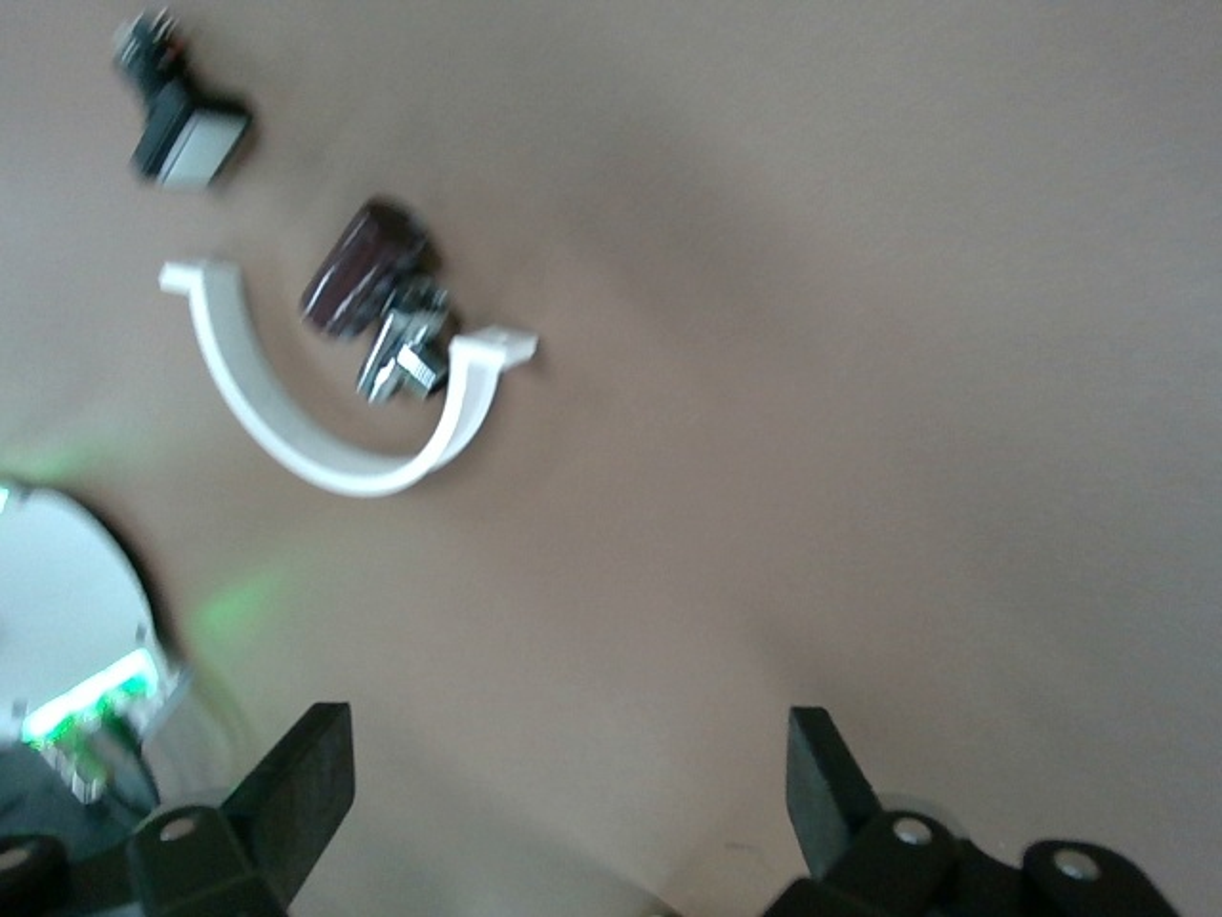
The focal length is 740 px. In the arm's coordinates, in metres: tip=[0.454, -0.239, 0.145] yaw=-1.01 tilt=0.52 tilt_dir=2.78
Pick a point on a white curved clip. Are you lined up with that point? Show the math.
White curved clip: pixel (281, 428)
Where the gripper would land: (748, 487)
Offset right in the image ~ -0.236 m
Offset up in the image ~ -0.001 m
Image right, in the arm's axes = (cos(yaw), sin(yaw)) = (cos(-1.01), sin(-1.01)) = (0.532, -0.847)
Image up, in the arm's axes = (-sin(yaw), cos(yaw)) = (0.847, 0.532)
Move = offset right * image right + offset up * image up = -0.236 * (0.532, -0.847) + (-0.001) * (0.847, 0.532) = (-0.126, 0.199) m
Target = tip + move = (0.454, -0.239) + (-0.126, 0.199) = (0.328, -0.040) m
Distance to move = sqrt((-0.126)**2 + 0.199**2) = 0.236 m
Lined up (within 0.02 m)? 0.236 >= 0.02, so no
